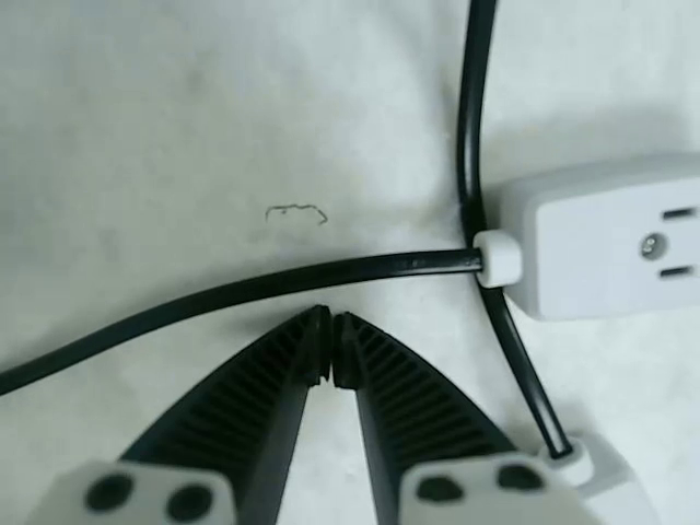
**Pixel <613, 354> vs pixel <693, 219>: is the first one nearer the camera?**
no

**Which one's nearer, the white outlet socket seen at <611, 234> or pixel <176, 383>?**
the white outlet socket seen at <611, 234>

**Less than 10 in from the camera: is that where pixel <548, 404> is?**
yes

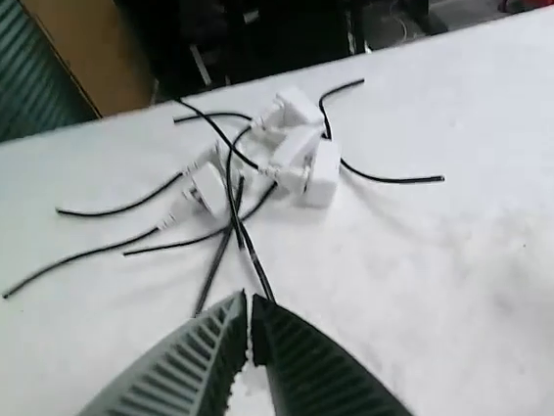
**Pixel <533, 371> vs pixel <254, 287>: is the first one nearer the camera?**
yes

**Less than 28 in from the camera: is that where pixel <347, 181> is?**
yes

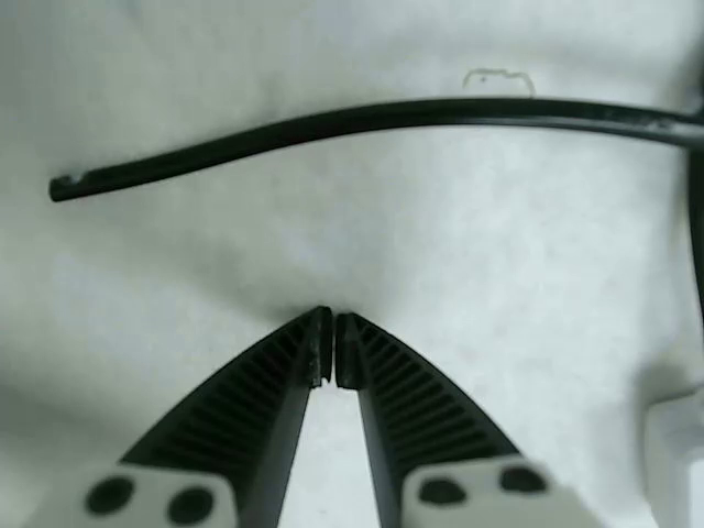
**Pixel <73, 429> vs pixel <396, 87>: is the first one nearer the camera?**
no

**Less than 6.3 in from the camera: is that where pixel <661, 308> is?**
yes

